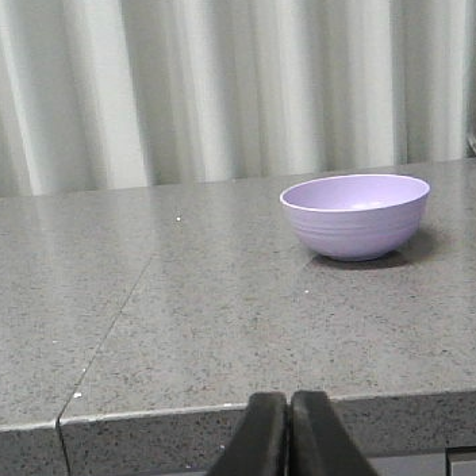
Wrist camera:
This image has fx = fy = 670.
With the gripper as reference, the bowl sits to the right.
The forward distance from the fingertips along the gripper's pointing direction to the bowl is 0.430 m.
